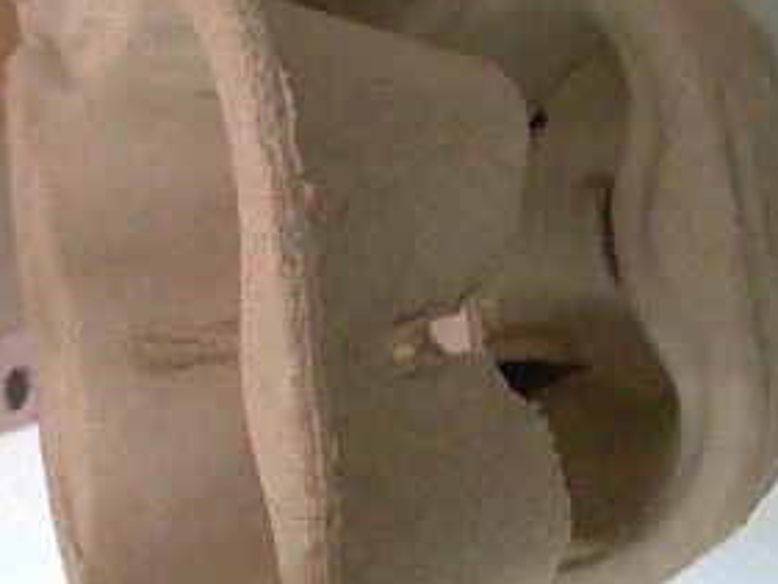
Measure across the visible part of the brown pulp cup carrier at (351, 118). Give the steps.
Physical span ≈ 11.2 cm
Edges: (13, 168), (774, 56)
Span in the image = √((774 - 13)² + (168 - 56)²) = 769 px
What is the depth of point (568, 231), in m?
0.185
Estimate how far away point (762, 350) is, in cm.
14.3
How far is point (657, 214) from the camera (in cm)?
14.9
